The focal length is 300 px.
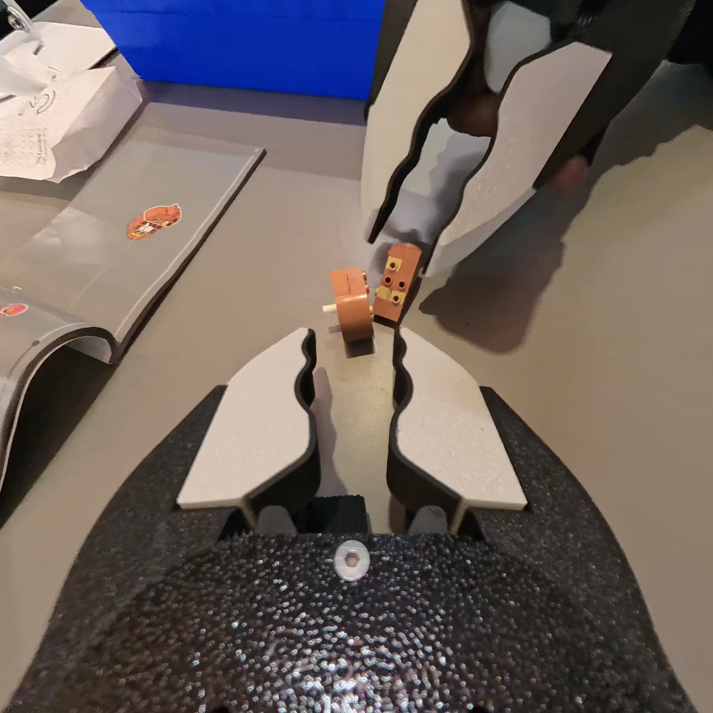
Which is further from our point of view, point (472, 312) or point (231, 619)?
point (472, 312)

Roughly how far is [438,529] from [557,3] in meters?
0.164

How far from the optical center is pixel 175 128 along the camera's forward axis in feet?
0.869

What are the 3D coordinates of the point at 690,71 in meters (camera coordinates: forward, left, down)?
(0.230, -0.257, -0.219)

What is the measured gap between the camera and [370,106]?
0.427ft

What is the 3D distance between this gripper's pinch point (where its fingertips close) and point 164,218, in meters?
0.185

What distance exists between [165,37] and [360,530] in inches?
15.80

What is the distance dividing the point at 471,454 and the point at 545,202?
0.664ft

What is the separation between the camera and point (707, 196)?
18.6 cm

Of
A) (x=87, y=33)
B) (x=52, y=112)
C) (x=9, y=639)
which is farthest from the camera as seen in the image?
(x=87, y=33)

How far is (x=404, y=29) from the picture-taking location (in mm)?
115

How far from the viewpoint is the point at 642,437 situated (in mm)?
141

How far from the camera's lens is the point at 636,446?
140 mm

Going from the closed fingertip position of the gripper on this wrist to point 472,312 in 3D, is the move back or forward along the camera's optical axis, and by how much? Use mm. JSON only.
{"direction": "forward", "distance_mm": 30}

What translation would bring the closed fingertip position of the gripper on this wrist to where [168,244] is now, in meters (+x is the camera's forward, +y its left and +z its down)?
(0.067, 0.131, -0.068)

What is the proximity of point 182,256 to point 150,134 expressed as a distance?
0.503 feet

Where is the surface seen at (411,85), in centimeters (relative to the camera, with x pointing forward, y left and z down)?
(12.1, -2.2, -10.9)

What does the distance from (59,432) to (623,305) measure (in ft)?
1.058

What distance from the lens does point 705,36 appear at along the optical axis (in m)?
0.186

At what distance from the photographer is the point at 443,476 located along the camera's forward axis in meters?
0.066

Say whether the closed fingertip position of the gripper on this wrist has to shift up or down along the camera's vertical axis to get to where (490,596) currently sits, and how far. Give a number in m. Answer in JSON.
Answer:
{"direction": "down", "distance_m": 0.047}

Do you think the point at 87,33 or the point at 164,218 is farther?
the point at 87,33

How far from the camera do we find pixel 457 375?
97 mm

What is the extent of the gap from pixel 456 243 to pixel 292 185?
0.151m

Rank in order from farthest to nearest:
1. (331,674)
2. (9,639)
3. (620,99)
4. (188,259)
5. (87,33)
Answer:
(87,33) → (188,259) → (9,639) → (620,99) → (331,674)

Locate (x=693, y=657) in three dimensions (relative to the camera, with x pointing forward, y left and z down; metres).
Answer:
(0.112, -0.126, 0.112)

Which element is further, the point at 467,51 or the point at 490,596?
the point at 467,51
